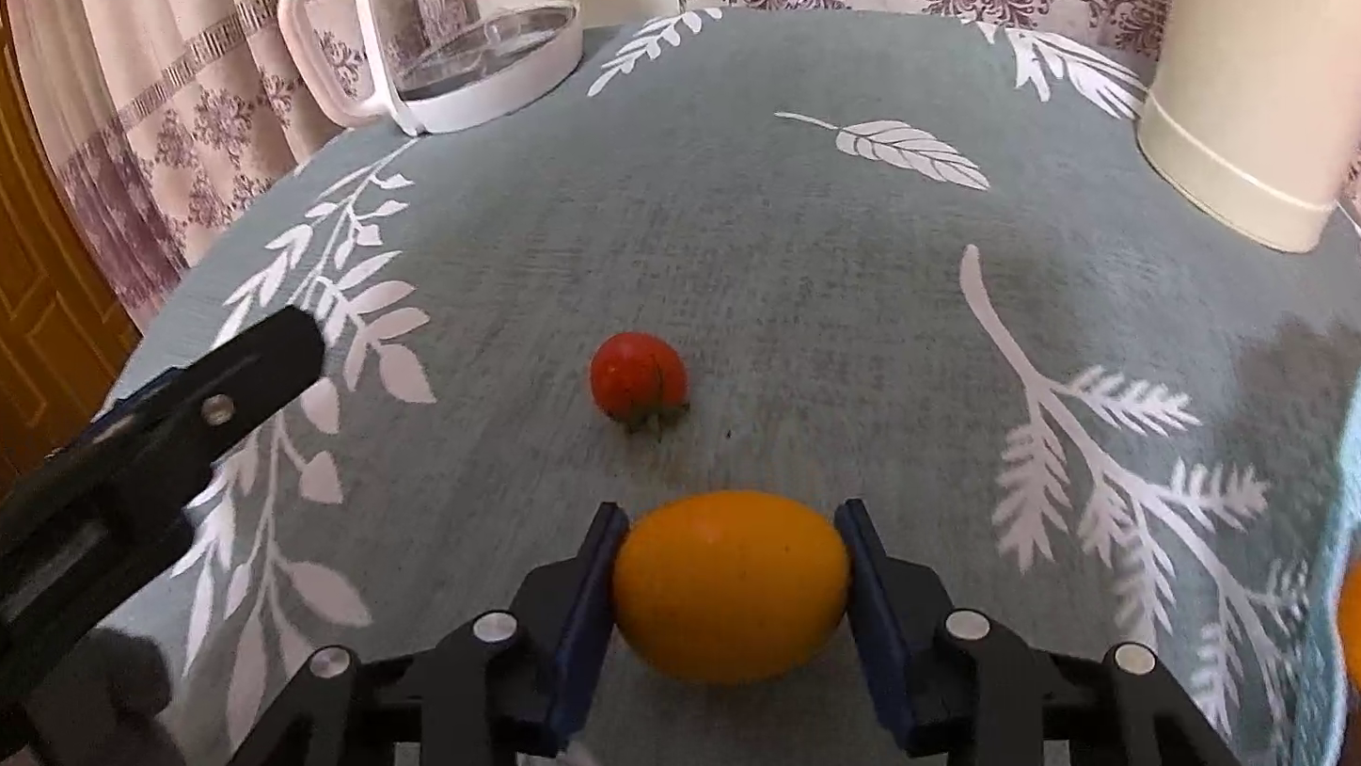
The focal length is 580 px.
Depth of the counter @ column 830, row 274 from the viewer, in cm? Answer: 19.0 cm or so.
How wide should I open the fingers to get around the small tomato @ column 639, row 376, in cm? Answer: Close to 2.7 cm.
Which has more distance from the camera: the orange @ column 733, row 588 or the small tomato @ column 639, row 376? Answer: The small tomato is the more distant one.
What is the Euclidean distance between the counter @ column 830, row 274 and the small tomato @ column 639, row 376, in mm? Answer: Looks like 76 mm.
